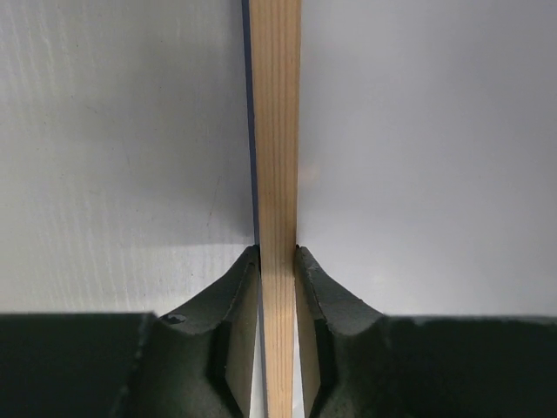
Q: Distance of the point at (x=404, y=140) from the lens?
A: ~128 mm
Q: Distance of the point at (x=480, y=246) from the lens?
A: ~164 mm
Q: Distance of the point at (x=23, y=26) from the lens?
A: ~96 mm
